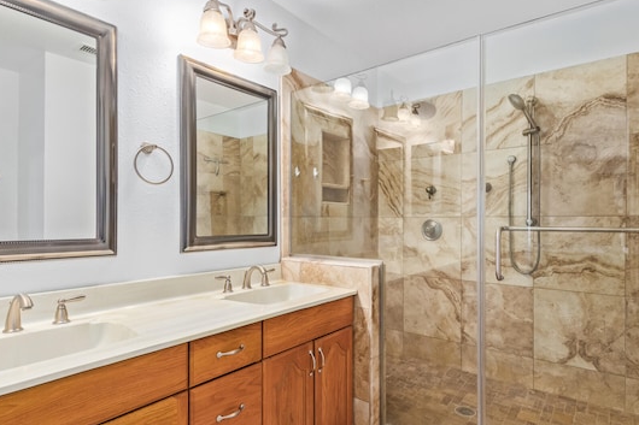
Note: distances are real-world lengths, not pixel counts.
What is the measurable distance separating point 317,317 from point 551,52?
1.87 m

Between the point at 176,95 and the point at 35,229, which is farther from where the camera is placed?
the point at 176,95

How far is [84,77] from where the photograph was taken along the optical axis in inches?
58.9

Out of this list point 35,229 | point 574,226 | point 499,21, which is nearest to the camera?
point 35,229

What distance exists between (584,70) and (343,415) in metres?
2.20

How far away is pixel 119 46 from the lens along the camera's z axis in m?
1.60

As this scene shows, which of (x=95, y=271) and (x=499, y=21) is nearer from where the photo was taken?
(x=95, y=271)

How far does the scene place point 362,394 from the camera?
1916 mm

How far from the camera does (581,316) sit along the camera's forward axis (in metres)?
2.00

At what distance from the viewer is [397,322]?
211 cm

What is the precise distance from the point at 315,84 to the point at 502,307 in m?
1.79

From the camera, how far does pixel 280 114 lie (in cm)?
233

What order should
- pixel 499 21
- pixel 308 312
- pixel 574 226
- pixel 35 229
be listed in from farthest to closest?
1. pixel 499 21
2. pixel 574 226
3. pixel 308 312
4. pixel 35 229

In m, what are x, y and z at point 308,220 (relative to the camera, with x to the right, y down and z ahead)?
(-0.07, 0.06, 2.40)

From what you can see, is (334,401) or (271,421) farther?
(334,401)

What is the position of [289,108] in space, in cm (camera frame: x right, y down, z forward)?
(-19, -66, 238)

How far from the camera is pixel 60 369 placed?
3.01 ft

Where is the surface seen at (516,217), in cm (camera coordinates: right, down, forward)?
(110, 3, 204)

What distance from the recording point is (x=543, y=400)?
1.99 m

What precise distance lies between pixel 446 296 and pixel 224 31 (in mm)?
1846

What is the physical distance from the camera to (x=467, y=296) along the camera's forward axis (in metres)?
2.02

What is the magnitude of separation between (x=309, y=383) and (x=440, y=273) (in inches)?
40.6

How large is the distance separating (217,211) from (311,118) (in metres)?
0.91
